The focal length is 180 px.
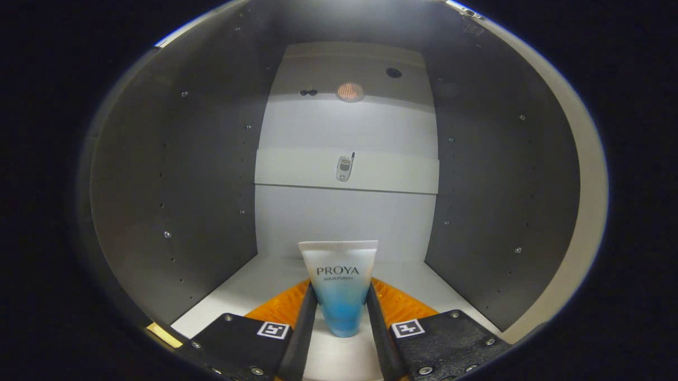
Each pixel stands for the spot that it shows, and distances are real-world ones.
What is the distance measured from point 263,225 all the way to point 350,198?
17.0 centimetres

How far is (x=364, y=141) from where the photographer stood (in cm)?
31.0

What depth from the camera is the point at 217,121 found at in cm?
18.1

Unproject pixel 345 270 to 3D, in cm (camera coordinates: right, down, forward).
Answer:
(0.4, 5.8, 10.6)

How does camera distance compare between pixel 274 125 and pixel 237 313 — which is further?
pixel 274 125

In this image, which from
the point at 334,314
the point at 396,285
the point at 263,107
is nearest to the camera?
the point at 334,314

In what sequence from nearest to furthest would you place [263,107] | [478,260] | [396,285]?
[478,260], [396,285], [263,107]

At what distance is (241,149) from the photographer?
0.258 meters

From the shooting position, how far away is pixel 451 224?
0.245m

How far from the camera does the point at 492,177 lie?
0.160 m

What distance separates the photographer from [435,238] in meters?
0.287

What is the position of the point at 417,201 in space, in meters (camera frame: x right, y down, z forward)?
(0.140, 0.021, 0.306)

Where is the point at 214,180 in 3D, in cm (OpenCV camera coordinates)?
(-16.0, -1.7, 19.8)

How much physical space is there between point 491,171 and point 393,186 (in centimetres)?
17.0

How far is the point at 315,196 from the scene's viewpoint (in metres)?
0.307

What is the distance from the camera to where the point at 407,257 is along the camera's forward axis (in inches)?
12.13

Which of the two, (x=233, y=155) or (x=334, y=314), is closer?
(x=334, y=314)

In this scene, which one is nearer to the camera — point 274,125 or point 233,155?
point 233,155

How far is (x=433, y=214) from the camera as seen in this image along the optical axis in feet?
1.007

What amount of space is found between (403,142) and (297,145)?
0.191 metres

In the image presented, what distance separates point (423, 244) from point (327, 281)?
26.7 cm

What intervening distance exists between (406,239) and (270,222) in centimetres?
25.1

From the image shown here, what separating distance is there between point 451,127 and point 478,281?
0.273m
